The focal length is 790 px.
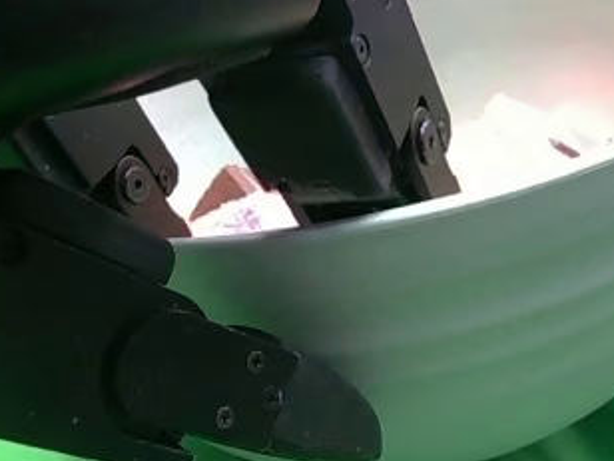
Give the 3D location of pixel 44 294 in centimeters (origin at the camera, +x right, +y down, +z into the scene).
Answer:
(-2.8, 0.7, 8.6)

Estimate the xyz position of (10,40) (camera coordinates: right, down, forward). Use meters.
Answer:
(-0.023, -0.015, 0.062)

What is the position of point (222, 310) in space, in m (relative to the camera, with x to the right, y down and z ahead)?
(-0.015, 0.014, 0.136)

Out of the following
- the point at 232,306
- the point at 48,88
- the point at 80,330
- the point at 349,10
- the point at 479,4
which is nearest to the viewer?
the point at 48,88

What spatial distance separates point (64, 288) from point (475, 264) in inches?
2.54

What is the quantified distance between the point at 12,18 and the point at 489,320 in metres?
0.094

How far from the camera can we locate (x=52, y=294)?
0.283 ft

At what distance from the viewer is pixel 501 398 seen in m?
0.146

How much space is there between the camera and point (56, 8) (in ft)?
0.211

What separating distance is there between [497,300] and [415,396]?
0.025 metres

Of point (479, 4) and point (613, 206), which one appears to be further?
point (479, 4)

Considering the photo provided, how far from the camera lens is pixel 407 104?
0.126 m

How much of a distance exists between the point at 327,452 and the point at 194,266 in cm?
3.7

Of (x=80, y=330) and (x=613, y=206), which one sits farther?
(x=613, y=206)

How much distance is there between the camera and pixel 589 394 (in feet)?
0.533

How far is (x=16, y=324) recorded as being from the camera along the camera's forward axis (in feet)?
0.274

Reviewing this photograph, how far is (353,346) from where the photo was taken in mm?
134

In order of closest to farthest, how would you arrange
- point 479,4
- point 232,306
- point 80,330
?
point 80,330 → point 232,306 → point 479,4

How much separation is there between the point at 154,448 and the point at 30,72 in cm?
5.0

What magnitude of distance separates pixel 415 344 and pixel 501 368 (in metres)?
0.019

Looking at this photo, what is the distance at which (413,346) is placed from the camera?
13.3 centimetres

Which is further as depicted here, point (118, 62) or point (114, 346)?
point (114, 346)

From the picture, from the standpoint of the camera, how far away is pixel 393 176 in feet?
0.418
